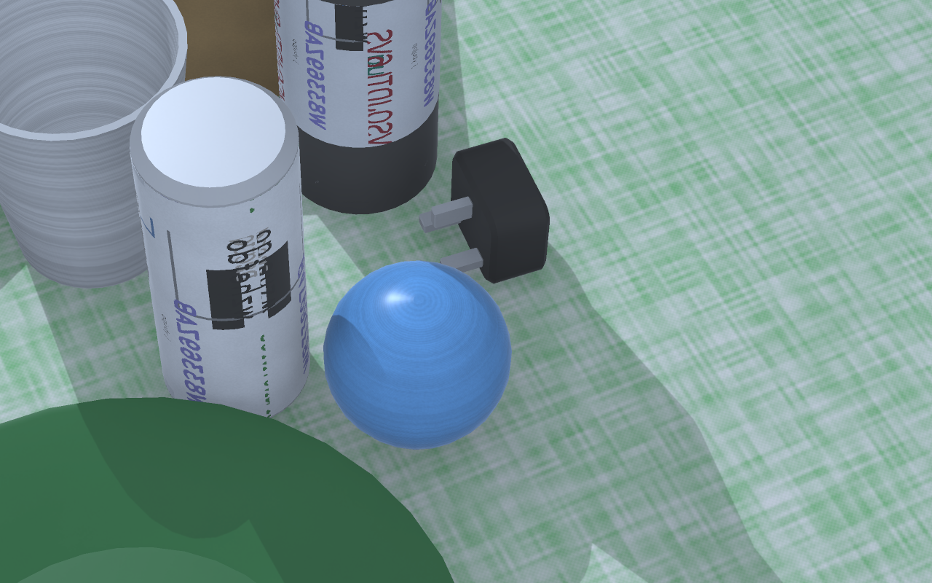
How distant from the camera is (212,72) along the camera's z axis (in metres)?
0.859

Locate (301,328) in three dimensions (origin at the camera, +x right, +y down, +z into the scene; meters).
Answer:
(-0.057, 0.013, 0.759)

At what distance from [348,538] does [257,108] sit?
15.0 centimetres

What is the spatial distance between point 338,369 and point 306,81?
4.37 inches

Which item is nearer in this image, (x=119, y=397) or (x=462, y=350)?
(x=462, y=350)

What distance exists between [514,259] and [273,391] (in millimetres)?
105

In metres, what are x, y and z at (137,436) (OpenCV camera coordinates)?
(-0.113, 0.050, 0.758)

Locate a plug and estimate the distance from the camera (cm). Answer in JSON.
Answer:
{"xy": [494, 213], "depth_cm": 79.5}

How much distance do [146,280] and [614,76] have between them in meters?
0.207

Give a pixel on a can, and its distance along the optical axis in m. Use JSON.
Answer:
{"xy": [224, 242], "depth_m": 0.692}

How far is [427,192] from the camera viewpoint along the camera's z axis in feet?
2.782

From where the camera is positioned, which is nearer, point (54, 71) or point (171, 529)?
point (171, 529)

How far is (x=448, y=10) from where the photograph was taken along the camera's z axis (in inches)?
35.60

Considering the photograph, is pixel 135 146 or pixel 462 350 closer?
pixel 135 146

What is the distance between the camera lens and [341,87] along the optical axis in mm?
782

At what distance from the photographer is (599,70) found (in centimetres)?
88.7

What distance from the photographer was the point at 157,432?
29.87 inches

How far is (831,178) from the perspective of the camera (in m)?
0.858

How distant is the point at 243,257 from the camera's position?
700 mm
